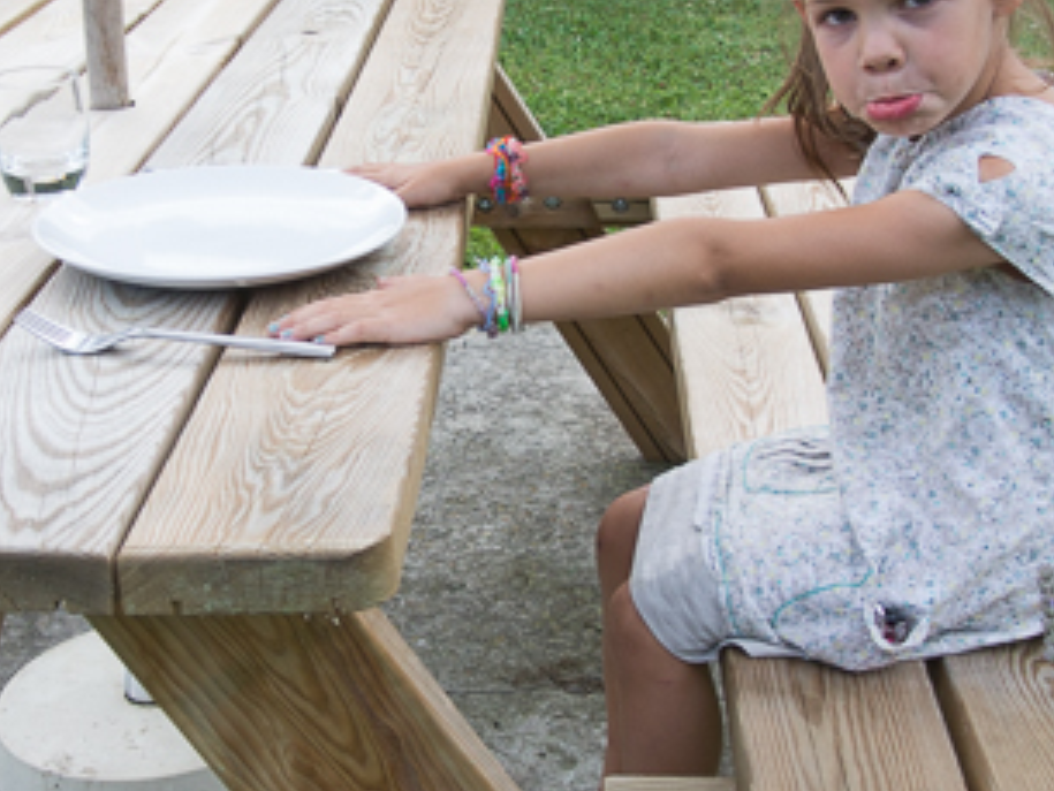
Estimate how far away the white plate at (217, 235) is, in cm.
189.6
